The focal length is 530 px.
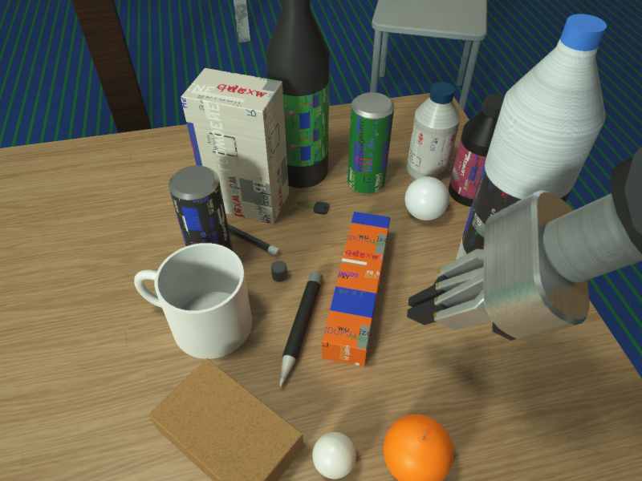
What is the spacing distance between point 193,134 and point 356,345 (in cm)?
30.8

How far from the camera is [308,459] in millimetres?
504

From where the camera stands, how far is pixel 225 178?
0.665 metres

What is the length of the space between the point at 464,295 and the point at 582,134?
17.0 cm

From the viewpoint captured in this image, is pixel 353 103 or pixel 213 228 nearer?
pixel 213 228

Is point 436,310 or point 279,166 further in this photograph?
point 279,166

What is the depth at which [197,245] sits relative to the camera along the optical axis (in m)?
0.563

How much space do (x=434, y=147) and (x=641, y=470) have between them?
42.7 centimetres

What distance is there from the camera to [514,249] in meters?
0.391

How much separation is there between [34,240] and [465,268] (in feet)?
1.770

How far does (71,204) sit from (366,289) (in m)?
0.427

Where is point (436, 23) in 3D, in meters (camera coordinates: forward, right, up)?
(2.062, 0.445, 0.839)

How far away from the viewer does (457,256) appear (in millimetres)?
652

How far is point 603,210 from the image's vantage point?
34.3cm

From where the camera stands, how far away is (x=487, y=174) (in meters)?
0.536

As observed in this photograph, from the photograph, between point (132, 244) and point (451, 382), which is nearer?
point (451, 382)

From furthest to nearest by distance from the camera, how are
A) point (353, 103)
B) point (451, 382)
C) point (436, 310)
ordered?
point (353, 103), point (451, 382), point (436, 310)

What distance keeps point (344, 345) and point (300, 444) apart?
0.105 meters

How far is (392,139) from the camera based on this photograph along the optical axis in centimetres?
82.2

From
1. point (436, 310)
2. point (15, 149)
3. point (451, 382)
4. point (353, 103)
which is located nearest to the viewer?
point (436, 310)

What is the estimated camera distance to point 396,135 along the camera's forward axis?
82.7cm

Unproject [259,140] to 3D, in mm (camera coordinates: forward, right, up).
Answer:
(602, -69, 113)

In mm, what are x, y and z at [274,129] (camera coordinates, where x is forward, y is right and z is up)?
(619, -54, 129)
